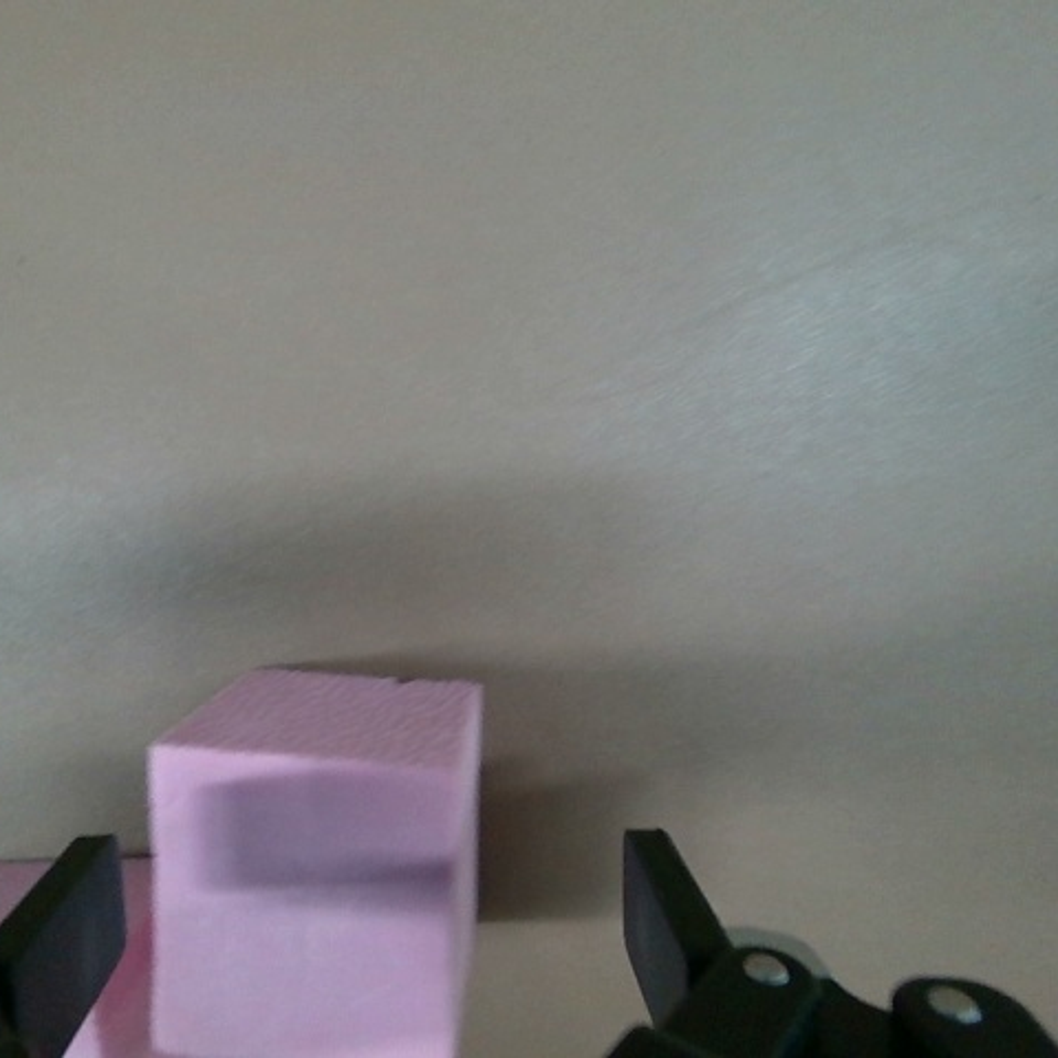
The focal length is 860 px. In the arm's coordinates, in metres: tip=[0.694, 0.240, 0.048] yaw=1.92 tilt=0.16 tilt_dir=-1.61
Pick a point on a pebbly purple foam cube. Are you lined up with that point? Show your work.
Pebbly purple foam cube: at (316, 794)
Going straight down, the gripper lands at: (374, 843)
Gap right in the image ≈ -0.009 m
Gap up in the image ≈ 0.012 m
Image right, in the arm's axes = (cos(yaw), sin(yaw)) = (cos(1.92), sin(1.92)) = (-0.342, 0.940)
Image up, in the arm's axes = (-sin(yaw), cos(yaw)) = (-0.940, -0.342)
Move = gap right × image right + gap up × image up = -0.009 × (-0.342, 0.940) + 0.012 × (-0.940, -0.342) = (-0.008, -0.013) m
Target = tip + move = (0.694, 0.240) + (-0.008, -0.013) = (0.686, 0.227) m
Distance to move = √((-0.008)² + (-0.013)²) = 0.015 m
Lined up (within 0.02 m)? 0.015 < 0.02, so yes
